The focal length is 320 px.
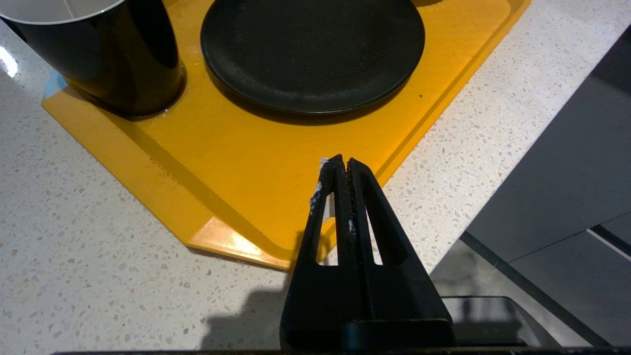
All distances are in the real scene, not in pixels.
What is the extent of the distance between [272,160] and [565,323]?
1.165 meters

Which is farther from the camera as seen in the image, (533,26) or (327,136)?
(533,26)

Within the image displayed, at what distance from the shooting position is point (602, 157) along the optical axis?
553 millimetres

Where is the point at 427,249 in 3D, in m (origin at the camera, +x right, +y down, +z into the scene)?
(0.078, 0.047, 0.225)

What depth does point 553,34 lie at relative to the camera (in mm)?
326

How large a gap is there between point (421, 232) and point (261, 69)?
0.622ft

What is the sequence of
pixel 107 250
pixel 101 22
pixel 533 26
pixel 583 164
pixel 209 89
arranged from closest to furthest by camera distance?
pixel 101 22
pixel 107 250
pixel 209 89
pixel 533 26
pixel 583 164

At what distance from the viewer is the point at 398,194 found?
0.244 metres

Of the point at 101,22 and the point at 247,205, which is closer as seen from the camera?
the point at 101,22

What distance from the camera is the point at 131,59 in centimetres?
21.7

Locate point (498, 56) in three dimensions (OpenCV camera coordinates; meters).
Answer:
(0.179, -0.123, 0.311)

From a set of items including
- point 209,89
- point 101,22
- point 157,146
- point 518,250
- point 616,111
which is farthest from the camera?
point 518,250

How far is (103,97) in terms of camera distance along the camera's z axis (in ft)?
0.790

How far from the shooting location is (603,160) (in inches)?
21.87

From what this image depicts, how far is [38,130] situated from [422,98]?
33.1 cm

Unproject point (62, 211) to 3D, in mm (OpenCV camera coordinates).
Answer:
(-188, 22, 235)

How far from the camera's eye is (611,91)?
1.547 feet

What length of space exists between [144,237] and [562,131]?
2.235 ft

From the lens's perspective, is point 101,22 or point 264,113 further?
point 264,113

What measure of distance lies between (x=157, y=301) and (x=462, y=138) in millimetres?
260

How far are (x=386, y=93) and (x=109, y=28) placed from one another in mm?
198

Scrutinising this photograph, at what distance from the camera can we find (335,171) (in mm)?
130

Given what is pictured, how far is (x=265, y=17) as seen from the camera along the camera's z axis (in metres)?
0.309
